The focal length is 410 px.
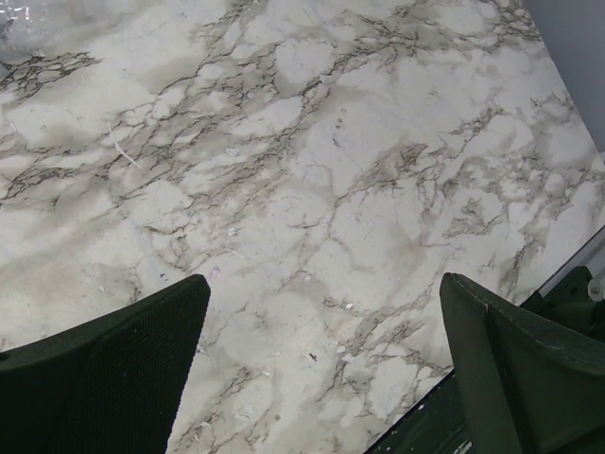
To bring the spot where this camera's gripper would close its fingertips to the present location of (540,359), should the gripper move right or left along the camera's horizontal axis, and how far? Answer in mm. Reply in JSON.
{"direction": "right", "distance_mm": 38}

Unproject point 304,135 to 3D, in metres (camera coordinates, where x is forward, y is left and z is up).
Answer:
(0.379, -0.003, 0.084)

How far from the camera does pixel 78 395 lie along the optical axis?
7.9 centimetres

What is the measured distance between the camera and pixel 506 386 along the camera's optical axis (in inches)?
3.54

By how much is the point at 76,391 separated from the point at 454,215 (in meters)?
0.41

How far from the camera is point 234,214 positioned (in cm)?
34.1

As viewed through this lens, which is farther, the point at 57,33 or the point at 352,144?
the point at 352,144

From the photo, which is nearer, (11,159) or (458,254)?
(11,159)

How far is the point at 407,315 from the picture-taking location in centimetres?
38.1

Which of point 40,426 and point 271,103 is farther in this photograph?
point 271,103

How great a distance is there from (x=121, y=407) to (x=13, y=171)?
0.26 metres

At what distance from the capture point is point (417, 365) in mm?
373

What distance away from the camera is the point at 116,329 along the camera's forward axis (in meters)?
0.10

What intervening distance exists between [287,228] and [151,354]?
9.85 inches

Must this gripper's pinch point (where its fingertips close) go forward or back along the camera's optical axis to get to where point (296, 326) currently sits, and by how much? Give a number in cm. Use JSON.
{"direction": "forward", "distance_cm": 19.1}

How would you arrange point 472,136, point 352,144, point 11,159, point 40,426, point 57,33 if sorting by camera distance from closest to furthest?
point 40,426 < point 11,159 < point 57,33 < point 352,144 < point 472,136

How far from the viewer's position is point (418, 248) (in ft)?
1.31

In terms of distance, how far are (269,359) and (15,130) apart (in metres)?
0.24

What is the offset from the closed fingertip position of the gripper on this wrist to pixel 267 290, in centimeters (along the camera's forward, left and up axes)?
(18.8, 3.6, -3.1)

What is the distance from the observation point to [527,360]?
0.263ft

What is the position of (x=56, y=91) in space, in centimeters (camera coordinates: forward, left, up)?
(31.2, 17.6, 9.7)

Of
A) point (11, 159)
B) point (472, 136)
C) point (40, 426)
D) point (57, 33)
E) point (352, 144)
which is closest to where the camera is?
point (40, 426)

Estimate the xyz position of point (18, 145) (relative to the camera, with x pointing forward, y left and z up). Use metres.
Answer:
(0.297, 0.191, 0.055)

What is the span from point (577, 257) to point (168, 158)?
0.49 m

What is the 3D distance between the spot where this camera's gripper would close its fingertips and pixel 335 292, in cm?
21.4

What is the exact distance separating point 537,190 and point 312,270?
1.062 feet

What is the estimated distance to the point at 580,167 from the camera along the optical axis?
528 millimetres
